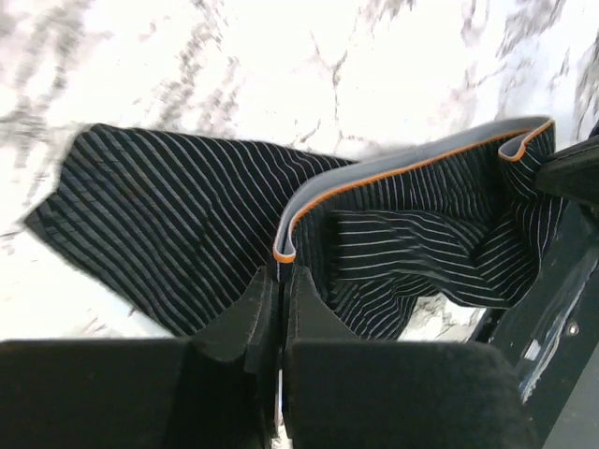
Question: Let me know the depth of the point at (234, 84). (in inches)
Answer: About 7.2 in.

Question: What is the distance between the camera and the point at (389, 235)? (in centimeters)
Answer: About 19.4 cm.

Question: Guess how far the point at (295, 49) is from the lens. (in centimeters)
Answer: About 19.3 cm.

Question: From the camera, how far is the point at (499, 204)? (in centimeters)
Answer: About 23.5 cm.

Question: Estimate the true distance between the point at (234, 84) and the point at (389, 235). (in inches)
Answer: About 4.4 in.

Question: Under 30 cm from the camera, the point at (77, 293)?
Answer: Yes.

